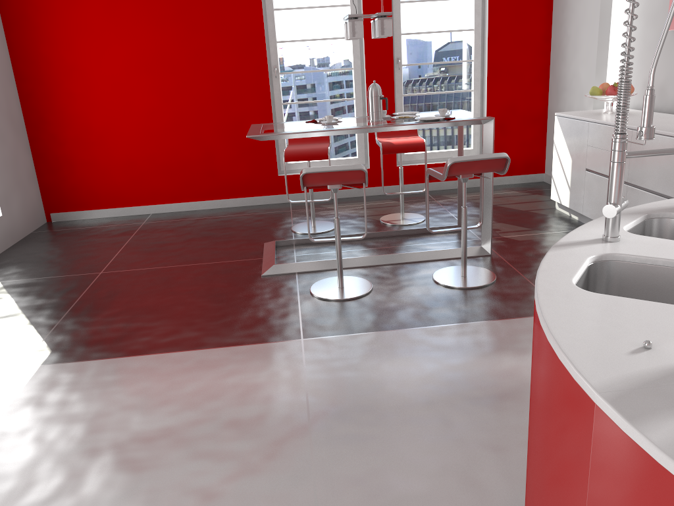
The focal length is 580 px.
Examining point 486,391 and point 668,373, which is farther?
point 486,391

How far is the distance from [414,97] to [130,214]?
3.31 m

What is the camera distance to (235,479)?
214cm

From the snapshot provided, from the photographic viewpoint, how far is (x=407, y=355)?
9.69 ft

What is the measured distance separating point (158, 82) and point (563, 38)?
4.12 metres

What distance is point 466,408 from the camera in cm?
248

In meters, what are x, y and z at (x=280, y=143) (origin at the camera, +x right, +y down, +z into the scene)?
(-0.61, -1.18, 6.32)

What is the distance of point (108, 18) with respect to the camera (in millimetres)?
5693

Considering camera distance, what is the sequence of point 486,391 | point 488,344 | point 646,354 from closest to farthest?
point 646,354, point 486,391, point 488,344

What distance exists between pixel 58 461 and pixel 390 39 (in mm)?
5048

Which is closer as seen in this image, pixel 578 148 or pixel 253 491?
pixel 253 491

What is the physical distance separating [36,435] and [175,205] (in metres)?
4.04

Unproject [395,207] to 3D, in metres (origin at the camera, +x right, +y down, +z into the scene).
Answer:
(0.59, -0.46, 5.90)

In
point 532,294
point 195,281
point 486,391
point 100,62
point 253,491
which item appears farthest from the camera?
point 100,62

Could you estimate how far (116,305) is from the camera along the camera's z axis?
12.6 ft

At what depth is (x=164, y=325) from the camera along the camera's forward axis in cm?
349

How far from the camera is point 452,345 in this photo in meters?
3.03

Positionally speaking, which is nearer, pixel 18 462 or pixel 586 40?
pixel 18 462

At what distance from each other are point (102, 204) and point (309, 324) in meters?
3.81

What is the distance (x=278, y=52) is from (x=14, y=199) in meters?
2.96

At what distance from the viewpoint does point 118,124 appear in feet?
19.7

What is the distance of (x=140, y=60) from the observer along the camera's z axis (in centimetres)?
584

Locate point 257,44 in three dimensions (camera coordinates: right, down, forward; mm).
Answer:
(-801, -2103, 5894)
